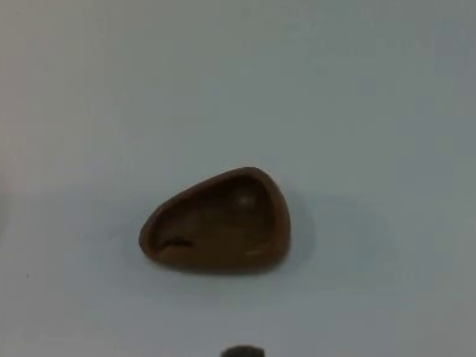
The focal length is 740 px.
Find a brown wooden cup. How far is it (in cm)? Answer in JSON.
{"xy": [219, 222], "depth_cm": 47.5}
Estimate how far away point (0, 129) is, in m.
0.552
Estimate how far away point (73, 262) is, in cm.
47.1
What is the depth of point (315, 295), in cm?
44.8
